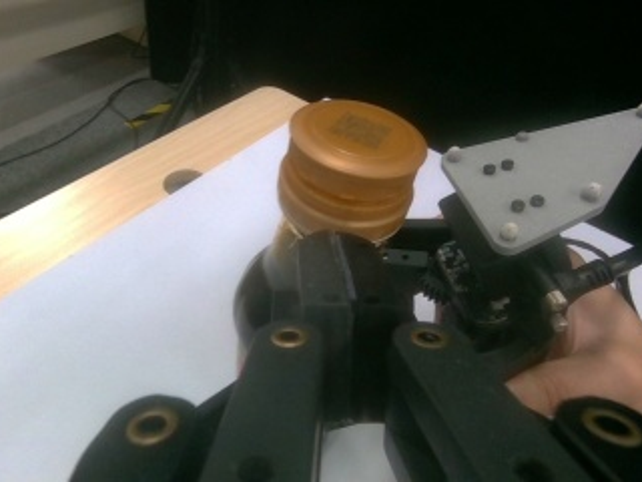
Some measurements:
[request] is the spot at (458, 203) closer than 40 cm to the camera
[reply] yes
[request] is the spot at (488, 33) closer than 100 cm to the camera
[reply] yes
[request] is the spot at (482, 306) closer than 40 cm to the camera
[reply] yes
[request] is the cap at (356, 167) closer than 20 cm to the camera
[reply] yes
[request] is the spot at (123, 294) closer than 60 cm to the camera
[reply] yes
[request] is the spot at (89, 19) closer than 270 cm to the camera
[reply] yes
